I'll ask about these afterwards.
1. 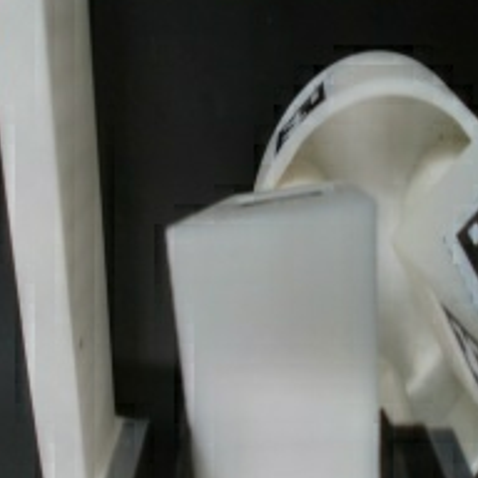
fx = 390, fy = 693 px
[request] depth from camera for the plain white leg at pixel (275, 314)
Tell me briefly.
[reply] It's about 7.6 cm away.
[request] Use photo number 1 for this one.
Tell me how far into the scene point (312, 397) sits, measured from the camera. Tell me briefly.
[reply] 7.6 cm from the camera.
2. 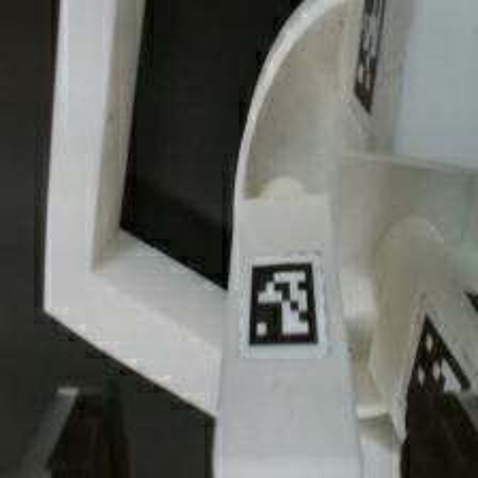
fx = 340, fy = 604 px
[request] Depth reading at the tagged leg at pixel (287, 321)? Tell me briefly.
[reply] That's 10.1 cm.
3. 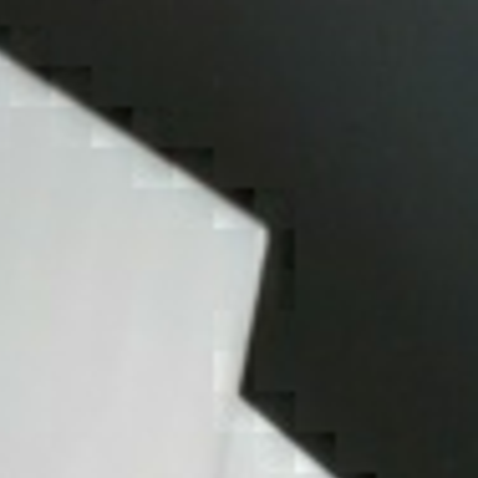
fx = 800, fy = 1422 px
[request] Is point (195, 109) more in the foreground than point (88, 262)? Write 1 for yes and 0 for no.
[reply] 0
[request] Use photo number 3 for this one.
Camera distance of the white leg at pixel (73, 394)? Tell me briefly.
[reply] The depth is 8.5 cm.
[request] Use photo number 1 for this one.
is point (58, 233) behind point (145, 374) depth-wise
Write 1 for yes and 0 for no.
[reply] 0
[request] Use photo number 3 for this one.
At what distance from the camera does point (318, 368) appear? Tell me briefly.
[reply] It's roughly 20.0 cm from the lens.
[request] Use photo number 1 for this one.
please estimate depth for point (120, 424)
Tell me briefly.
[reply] I'd estimate 20.0 cm.
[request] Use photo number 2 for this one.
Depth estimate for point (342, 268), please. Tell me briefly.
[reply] Around 15.6 cm.
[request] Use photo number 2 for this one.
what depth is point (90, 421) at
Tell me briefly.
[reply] Its depth is about 7.2 cm.
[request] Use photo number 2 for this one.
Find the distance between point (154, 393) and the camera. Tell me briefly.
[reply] Roughly 19.1 cm from the viewpoint.
